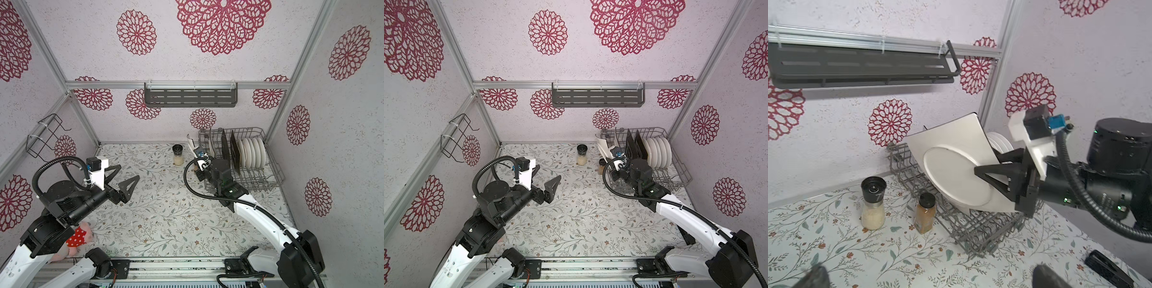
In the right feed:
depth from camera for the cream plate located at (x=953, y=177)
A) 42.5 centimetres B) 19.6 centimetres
A)

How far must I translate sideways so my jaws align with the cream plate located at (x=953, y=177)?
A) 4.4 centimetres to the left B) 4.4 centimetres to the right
B)

